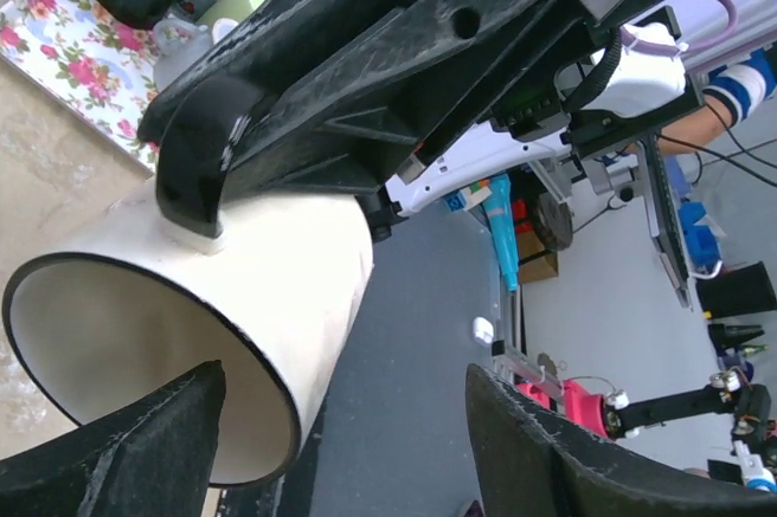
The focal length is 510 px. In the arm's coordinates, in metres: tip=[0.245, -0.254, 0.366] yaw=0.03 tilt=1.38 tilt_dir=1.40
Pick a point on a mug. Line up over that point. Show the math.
Mug: pixel (264, 284)
Where the gripper would land: (4, 468)
Offset right in the picture ≈ -0.036 m (as if seen from straight overhead; perspective puts the point's pixel right of the landing spot)
Offset up in the picture ≈ 0.012 m
Picture right, in the arm's axes = (cos(yaw), sin(yaw)) = (cos(0.03), sin(0.03)) = (1.000, 0.030)
Picture up, in the arm's axes = (-sin(yaw), cos(yaw)) = (-0.030, 1.000)
Move = offset right * picture right + offset up * picture up = -0.036 * (1.000, 0.030) + 0.012 * (-0.030, 1.000) = (-0.036, 0.011) m
New position = tip + move = (0.245, -0.254) + (-0.036, 0.011) = (0.209, -0.243) m
Length of the move = sqrt((-0.036)^2 + 0.011^2) = 0.038 m
Lined up already (within 0.02 m)? 0.038 >= 0.02, so no
